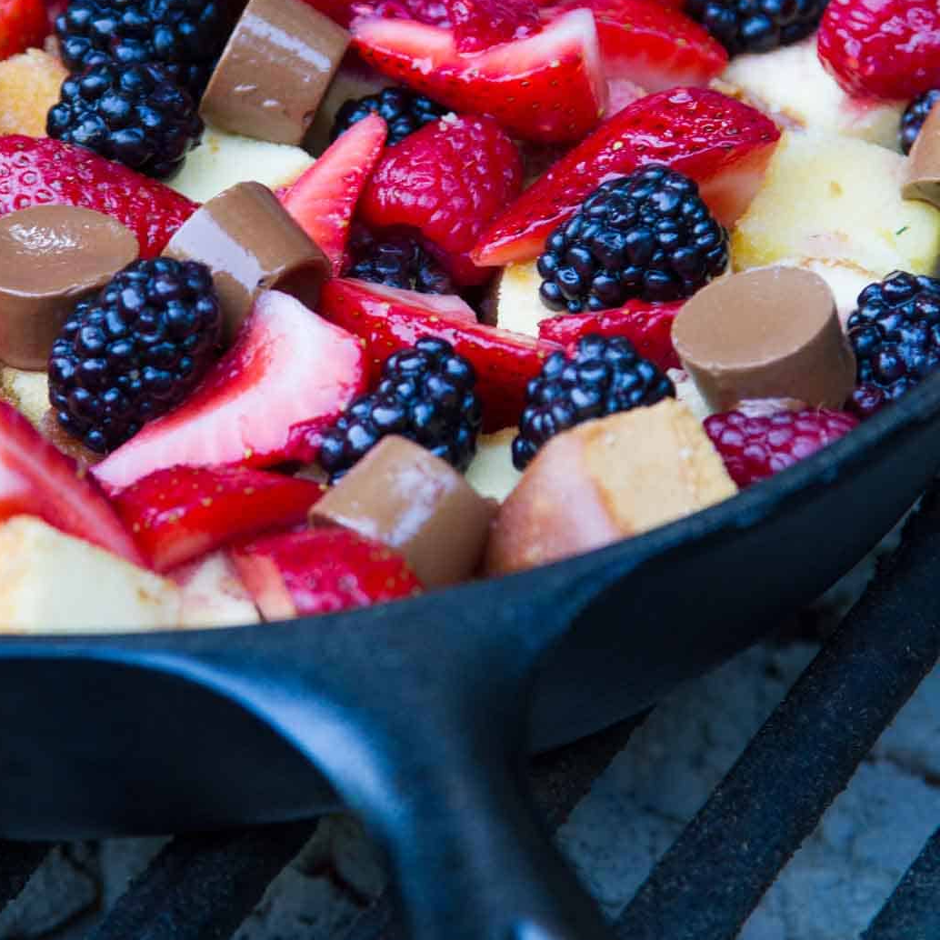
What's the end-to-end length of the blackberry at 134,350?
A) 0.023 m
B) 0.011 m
A) 0.023 m
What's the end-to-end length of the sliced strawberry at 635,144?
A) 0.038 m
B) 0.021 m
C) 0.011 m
A) 0.038 m
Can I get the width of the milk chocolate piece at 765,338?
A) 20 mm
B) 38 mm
A) 20 mm
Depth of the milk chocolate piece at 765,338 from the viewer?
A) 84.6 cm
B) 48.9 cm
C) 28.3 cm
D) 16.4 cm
C) 28.3 cm
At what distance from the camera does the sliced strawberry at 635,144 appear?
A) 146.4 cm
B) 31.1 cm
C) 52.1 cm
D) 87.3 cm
B) 31.1 cm
